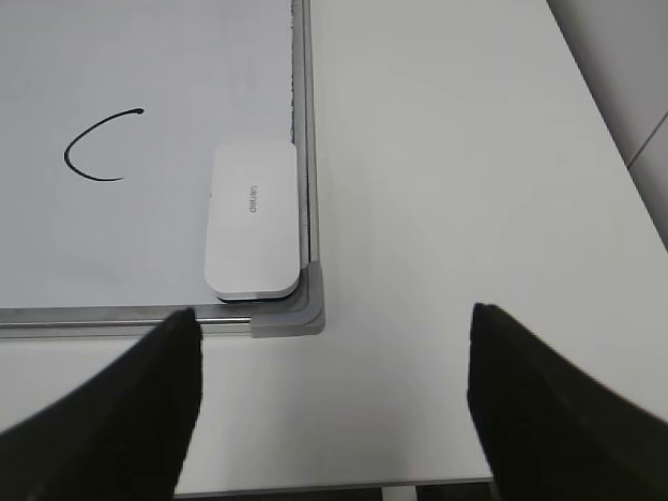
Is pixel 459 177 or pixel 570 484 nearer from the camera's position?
pixel 570 484

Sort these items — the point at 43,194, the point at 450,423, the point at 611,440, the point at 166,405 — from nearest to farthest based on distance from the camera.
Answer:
the point at 611,440 → the point at 166,405 → the point at 450,423 → the point at 43,194

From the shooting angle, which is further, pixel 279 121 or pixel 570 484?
pixel 279 121

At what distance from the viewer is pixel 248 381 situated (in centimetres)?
33.4

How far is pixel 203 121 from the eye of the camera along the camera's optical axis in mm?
448

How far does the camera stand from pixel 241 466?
1.007 feet

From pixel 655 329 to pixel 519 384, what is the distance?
13.01 inches

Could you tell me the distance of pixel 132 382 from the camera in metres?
0.087

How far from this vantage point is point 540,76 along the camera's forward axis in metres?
0.512

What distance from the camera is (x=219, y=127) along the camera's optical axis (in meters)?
0.444

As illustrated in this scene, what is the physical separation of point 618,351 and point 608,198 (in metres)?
0.137

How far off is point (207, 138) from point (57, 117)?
12.7cm

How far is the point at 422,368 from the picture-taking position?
0.343 m

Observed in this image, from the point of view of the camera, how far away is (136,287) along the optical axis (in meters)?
0.358

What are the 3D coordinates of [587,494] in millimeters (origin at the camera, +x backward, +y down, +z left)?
(-73, 33, -34)

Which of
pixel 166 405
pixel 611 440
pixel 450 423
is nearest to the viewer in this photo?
pixel 611 440

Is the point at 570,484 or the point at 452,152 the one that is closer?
the point at 570,484

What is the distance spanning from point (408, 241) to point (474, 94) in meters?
0.187

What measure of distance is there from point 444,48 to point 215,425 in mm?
418

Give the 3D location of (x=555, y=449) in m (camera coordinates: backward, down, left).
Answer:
(-0.082, 0.031, -0.034)

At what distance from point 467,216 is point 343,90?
0.174m

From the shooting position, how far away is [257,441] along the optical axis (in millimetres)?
314

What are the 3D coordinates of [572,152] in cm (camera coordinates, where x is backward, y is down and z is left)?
(-45.6, -8.6, -20.8)
